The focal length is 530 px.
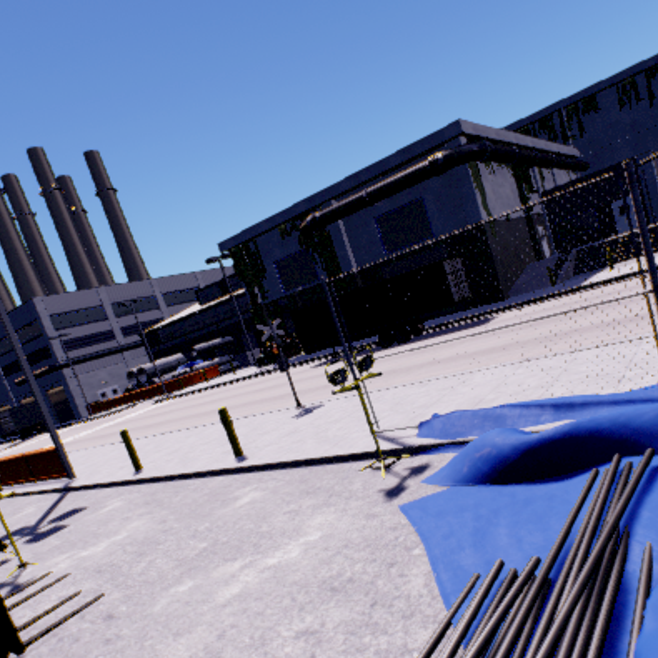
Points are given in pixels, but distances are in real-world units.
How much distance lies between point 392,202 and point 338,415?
25.6 m

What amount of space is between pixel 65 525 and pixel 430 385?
8.89 m

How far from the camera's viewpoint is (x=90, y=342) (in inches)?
2751

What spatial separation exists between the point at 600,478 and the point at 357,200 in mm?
32092

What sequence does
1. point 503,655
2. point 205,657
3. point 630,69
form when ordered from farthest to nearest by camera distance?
1. point 630,69
2. point 205,657
3. point 503,655

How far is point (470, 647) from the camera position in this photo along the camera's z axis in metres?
3.36

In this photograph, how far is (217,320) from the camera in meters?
62.8

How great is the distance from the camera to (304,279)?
138ft

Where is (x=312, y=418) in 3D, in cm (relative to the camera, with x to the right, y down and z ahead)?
(-39, 241, 1389)

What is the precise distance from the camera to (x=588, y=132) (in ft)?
180

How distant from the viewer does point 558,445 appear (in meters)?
5.62

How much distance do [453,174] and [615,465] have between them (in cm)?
3014

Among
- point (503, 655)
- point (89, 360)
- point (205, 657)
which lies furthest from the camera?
point (89, 360)

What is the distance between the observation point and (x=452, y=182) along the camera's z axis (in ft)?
110

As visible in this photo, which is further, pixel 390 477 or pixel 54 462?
pixel 54 462

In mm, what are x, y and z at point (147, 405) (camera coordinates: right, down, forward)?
(-16553, 7328, 50185)

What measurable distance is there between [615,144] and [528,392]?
178 ft

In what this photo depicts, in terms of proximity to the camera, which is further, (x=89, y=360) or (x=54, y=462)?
(x=89, y=360)

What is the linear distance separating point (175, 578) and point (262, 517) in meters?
1.60

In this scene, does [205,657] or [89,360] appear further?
[89,360]

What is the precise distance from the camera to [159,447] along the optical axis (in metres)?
18.1

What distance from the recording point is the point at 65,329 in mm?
68036

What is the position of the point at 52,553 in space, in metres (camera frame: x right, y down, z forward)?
(-5.05, 4.17, 9.81)
